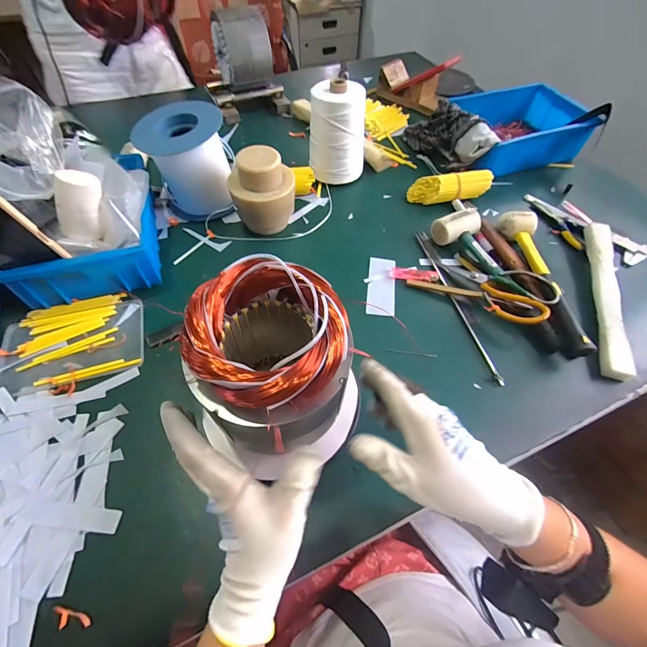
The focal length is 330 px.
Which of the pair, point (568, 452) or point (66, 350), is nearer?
point (66, 350)

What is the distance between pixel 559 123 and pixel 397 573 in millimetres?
1020

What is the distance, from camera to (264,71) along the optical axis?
32.37 inches

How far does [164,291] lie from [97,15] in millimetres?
615

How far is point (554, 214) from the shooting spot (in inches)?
25.92

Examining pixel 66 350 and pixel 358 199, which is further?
pixel 358 199

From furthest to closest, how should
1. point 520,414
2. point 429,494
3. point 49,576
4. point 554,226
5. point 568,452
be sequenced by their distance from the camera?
point 568,452, point 554,226, point 520,414, point 49,576, point 429,494

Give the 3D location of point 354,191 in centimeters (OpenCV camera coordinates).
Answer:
(6.6, -27.9, 69.9)

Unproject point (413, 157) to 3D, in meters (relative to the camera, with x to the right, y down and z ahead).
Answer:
(0.213, -0.393, 0.784)

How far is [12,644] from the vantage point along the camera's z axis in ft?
0.982

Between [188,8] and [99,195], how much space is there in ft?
4.822

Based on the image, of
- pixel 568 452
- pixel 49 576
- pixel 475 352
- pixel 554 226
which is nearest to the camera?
pixel 49 576

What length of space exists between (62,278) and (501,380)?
63.8cm

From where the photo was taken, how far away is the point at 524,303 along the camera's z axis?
50.6 centimetres

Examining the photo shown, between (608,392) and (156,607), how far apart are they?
0.605 metres

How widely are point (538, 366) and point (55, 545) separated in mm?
631

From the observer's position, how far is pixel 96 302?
518 millimetres

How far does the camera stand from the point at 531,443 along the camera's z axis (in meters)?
0.416

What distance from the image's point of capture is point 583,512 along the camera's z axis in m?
1.084

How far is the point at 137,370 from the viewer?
452mm

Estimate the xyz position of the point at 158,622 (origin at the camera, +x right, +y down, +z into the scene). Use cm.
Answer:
(-15.4, 27.9, 30.9)

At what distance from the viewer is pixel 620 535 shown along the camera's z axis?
1045 millimetres

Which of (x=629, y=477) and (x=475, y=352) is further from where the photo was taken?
(x=629, y=477)
